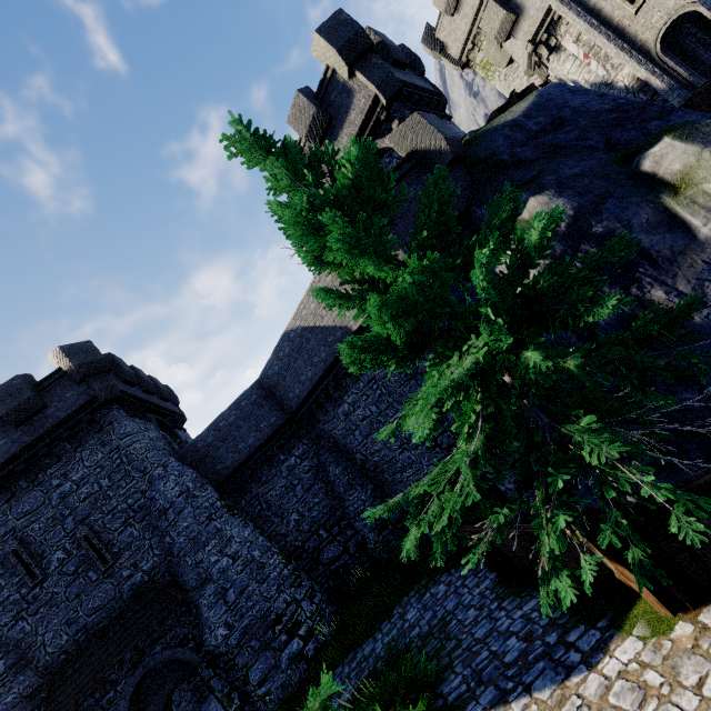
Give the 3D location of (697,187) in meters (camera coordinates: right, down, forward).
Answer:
(7.22, -3.56, 7.52)

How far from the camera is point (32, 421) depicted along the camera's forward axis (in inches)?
606

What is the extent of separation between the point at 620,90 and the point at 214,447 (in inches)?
1118

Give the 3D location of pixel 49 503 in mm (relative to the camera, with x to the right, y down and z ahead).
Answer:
(-12934, 6268, 15023)

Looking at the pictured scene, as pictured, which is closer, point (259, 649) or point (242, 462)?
point (259, 649)

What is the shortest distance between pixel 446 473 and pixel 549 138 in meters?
11.0

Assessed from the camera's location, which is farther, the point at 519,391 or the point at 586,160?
the point at 586,160

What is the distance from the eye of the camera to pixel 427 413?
4.83 meters

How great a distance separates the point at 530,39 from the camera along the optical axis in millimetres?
19891

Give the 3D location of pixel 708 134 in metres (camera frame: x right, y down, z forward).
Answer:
(7.50, -4.69, 7.55)

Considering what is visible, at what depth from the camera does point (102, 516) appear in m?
15.1

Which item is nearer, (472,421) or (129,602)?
(472,421)

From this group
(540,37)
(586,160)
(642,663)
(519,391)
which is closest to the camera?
(642,663)

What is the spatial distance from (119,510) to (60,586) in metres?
3.26

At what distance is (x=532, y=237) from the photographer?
4082 mm

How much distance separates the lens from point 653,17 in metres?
16.4

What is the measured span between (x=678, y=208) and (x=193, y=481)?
1880cm

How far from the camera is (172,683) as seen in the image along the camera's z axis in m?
14.6

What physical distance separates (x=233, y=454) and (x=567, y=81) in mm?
28845

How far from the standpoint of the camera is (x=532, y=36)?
64.7 ft

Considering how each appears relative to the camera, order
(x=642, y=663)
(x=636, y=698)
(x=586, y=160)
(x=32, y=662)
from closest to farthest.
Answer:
1. (x=636, y=698)
2. (x=642, y=663)
3. (x=586, y=160)
4. (x=32, y=662)

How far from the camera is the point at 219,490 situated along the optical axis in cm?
1792

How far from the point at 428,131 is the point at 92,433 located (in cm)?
1819
